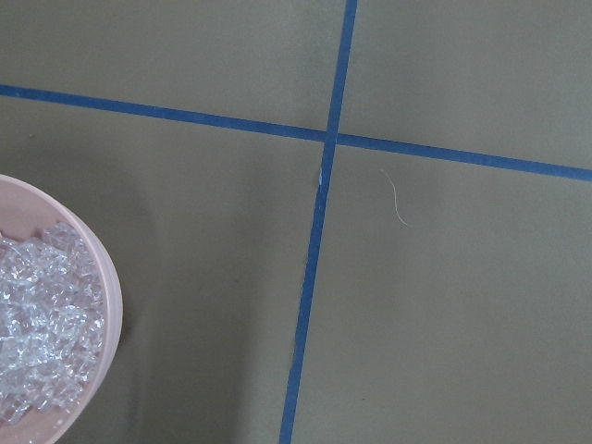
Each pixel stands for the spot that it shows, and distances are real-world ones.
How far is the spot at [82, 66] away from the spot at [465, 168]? 36.1cm
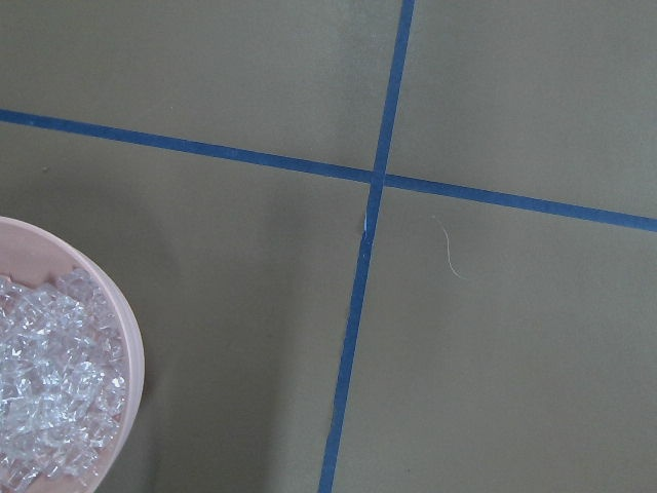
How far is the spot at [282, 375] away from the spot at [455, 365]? 13.5cm
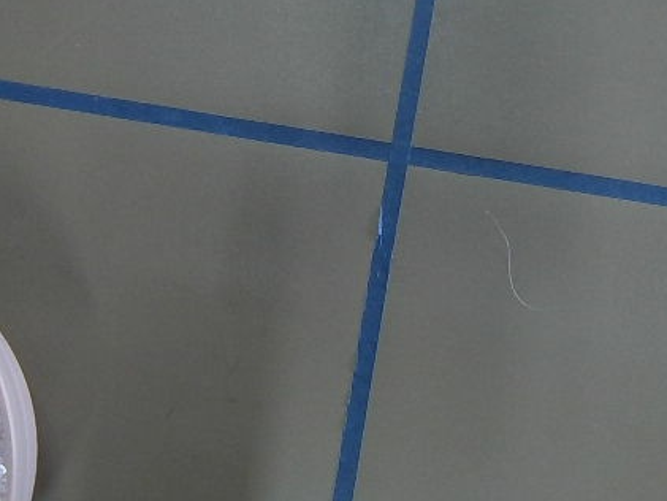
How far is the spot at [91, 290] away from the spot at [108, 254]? 2.1cm
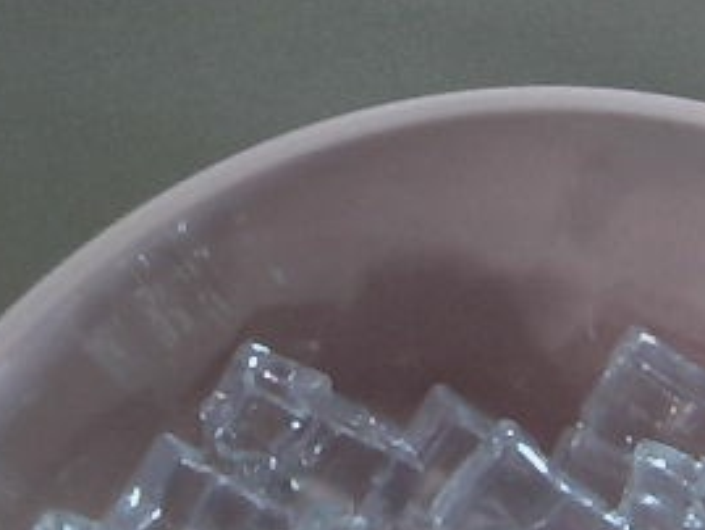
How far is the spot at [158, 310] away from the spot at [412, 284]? 5.4cm
